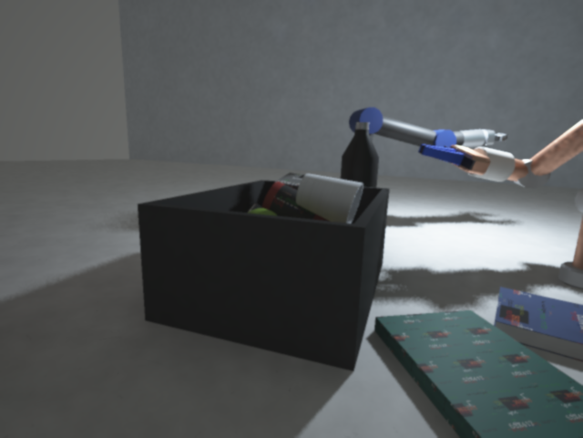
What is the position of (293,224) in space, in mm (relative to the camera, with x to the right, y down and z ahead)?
(3, 7, 377)

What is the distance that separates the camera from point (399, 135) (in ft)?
3.230

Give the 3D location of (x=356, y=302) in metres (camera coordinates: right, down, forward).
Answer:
(0.072, 0.092, 0.369)

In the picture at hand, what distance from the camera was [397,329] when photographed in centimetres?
43.8

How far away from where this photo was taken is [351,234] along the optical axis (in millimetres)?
357

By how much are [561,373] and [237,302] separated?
0.369 meters

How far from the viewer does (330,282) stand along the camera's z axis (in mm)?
375

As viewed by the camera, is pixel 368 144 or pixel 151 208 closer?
pixel 151 208

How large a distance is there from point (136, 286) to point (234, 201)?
0.776 ft

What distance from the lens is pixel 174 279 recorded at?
45.0 cm

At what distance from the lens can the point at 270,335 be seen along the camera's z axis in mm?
415

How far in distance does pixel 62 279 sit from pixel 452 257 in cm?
83.4

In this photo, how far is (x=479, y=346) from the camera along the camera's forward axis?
40.7 centimetres

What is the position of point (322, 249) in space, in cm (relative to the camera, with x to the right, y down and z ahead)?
(3.5, 3.4, 37.1)

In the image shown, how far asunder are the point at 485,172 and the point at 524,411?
0.561m

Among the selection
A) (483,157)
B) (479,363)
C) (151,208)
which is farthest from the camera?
(483,157)

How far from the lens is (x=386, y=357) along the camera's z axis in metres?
0.415

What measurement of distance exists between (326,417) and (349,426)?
2.2cm

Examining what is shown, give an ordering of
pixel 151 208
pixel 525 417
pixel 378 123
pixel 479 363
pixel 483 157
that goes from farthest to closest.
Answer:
1. pixel 378 123
2. pixel 483 157
3. pixel 151 208
4. pixel 479 363
5. pixel 525 417

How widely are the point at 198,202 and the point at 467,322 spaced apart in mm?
442

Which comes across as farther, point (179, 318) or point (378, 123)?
point (378, 123)

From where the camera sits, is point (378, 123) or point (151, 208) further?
point (378, 123)

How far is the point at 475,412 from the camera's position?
0.302 meters
